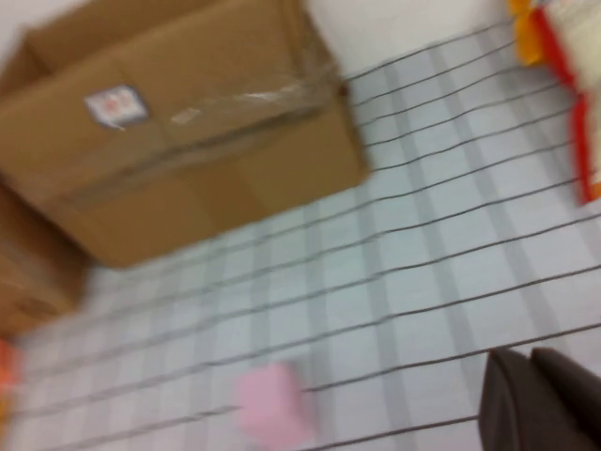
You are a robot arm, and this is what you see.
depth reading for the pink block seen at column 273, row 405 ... 34.3 cm
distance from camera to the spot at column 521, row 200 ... 41.8 cm
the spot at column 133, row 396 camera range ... 44.7 cm
